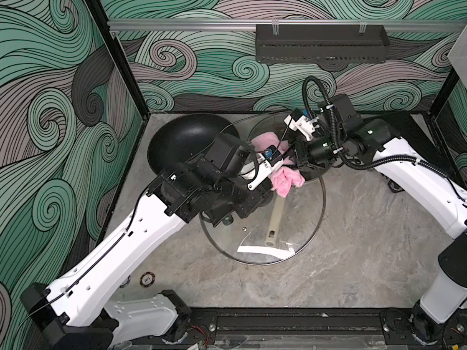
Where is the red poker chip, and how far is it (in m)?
(147, 279), 0.826 m
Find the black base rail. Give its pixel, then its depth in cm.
(391, 325), 73.3 cm
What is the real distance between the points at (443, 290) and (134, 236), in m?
0.552
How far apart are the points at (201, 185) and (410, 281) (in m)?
0.684
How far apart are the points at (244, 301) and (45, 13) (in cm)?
88.2
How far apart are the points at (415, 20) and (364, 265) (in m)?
0.769
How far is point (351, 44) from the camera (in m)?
0.972
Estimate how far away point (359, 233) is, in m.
0.914
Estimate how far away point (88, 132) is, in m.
0.918
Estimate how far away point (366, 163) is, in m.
0.570
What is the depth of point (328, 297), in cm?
80.3
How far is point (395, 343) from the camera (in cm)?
72.7
